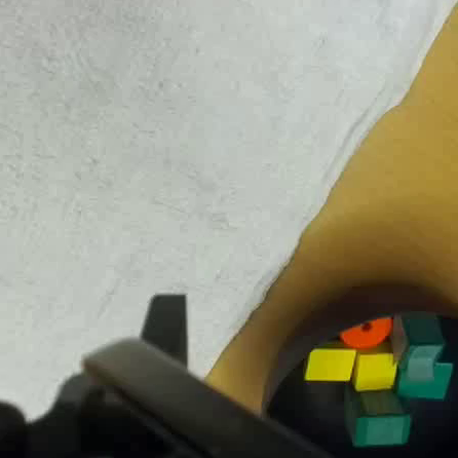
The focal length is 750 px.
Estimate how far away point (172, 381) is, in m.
0.11
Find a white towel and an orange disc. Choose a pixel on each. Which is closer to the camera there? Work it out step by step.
White towel: pixel (1, 72), depth ≈ 40.6 cm
Orange disc: pixel (361, 337), depth ≈ 50.2 cm
Compare the depths: 40.6 < 50.2
Answer: white towel
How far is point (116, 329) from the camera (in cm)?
49.7
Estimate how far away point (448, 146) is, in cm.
45.9
